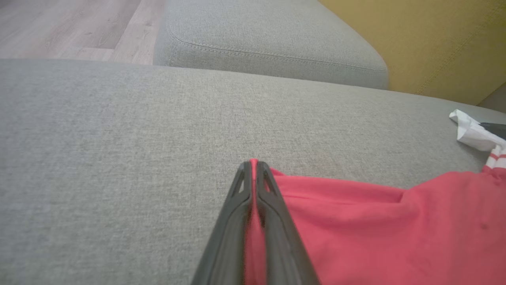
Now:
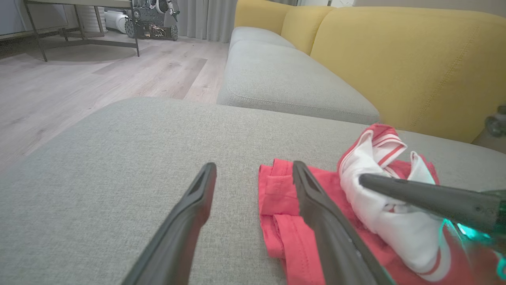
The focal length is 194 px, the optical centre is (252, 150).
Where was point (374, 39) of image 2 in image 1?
out of view
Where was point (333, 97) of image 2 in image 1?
[333, 42]
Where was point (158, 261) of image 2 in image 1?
on the gripper
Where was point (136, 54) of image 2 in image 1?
out of view
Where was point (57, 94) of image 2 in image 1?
out of view
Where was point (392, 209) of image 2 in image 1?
out of view
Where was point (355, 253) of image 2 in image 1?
on the gripper
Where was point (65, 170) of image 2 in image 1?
out of view
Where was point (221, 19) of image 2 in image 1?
out of view
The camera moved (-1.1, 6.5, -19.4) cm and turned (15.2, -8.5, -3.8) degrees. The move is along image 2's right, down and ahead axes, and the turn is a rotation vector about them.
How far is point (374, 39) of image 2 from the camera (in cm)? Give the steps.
Match in image 1: out of view, so can't triangulate
Depth by eye ~ 79.5 cm
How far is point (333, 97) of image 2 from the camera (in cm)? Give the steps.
Match in image 1: (333, 42)
Lens distortion: small
Without the rotation = (333, 42) rotated by (-15.2, 8.5, 3.8) degrees = (364, 103)
Parallax in x = 364 - 333 = 31 px
Pixels from centre = 364 - 252 = 112 px
Depth = (focal length * move right - pixels from centre * move ahead) / parallax = (194 * (-1.1) - 112 * (-19.4)) / 31 = (-213.4 - (-2172.8)) / 31 = 1959.4 / 31 = 63.2 cm
